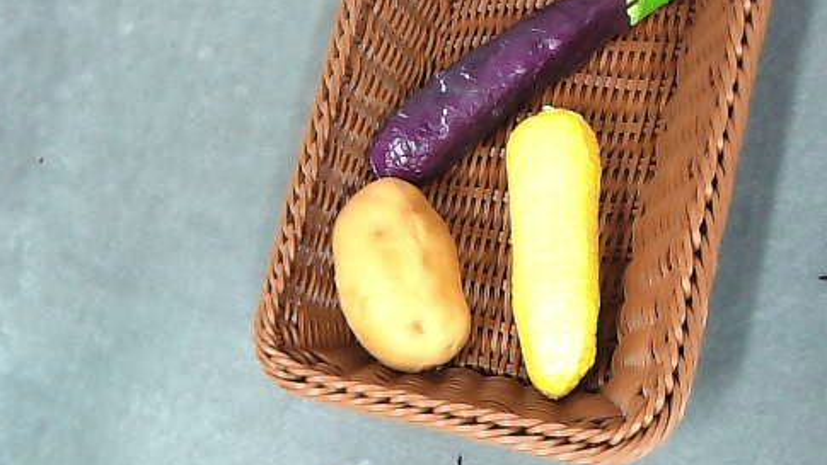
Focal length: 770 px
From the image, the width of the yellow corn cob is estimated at 37 mm.
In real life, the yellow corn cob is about 130 mm long.
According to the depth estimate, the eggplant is 361 mm from the camera.
